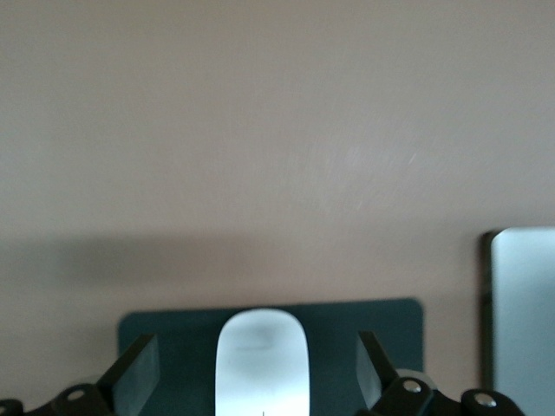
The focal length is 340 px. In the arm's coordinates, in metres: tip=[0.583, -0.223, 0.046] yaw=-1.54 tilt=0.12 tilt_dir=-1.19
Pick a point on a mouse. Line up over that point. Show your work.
Mouse: at (263, 364)
Going straight down, the gripper lands at: (254, 301)
Offset right in the picture ≈ 0.003 m
Offset up in the picture ≈ -0.032 m
Picture right, in the arm's axes = (cos(yaw), sin(yaw)) = (cos(-1.54), sin(-1.54)) = (0.031, -1.000)
Picture up, in the arm's axes = (-sin(yaw), cos(yaw)) = (1.000, 0.031)
Move = offset right × picture right + offset up × picture up = 0.003 × (0.031, -1.000) + (-0.032) × (1.000, 0.031) = (-0.032, -0.004) m
Goal = tip + move = (0.583, -0.223) + (-0.032, -0.004) = (0.551, -0.227) m
Length of the move = √((-0.032)² + (-0.004)²) = 0.032 m
Lined up before the move (within 0.02 m)? 0.032 ≥ 0.02, so no
